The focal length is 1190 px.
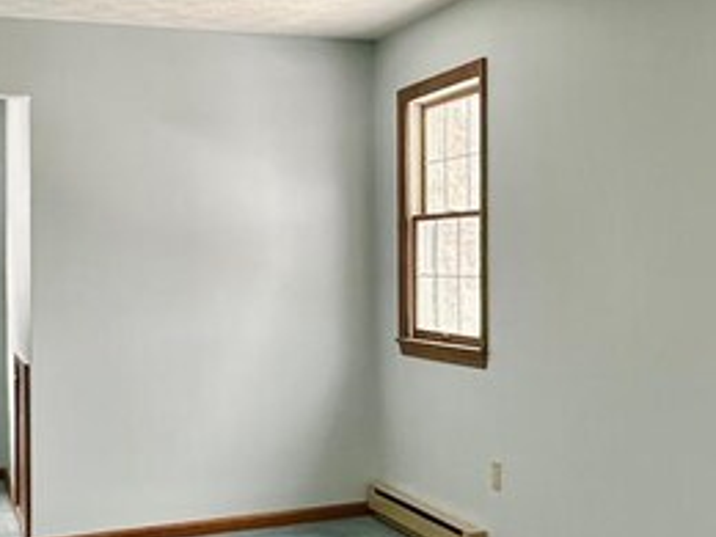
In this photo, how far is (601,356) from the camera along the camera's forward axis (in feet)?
13.3

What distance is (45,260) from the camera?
5624 mm

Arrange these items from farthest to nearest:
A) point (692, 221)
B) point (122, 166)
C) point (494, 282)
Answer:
point (122, 166), point (494, 282), point (692, 221)

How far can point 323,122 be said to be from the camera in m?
6.10

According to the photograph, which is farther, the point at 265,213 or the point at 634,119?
the point at 265,213

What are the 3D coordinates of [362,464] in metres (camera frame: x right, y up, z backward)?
(0.03, -1.02, -6.15)

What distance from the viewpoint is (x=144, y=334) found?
5.79 metres

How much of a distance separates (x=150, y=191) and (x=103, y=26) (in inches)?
30.6

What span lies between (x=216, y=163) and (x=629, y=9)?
102 inches

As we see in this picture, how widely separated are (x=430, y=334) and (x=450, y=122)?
997 millimetres

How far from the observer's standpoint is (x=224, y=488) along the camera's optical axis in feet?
19.3

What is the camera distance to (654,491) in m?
3.73

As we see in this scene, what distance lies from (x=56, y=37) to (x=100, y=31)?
0.20 metres

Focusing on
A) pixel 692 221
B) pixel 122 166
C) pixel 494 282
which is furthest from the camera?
pixel 122 166

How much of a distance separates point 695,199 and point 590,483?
1.15 m

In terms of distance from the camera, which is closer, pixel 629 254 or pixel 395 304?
pixel 629 254

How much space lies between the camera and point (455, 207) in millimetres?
5526

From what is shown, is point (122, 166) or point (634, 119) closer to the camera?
point (634, 119)

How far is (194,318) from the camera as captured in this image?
588 cm

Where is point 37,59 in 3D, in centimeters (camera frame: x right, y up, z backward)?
(-144, 94, -563)

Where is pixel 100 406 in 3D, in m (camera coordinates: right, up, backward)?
(-1.20, -0.65, -5.70)

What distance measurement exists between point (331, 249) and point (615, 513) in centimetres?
257

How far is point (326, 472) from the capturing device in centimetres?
608
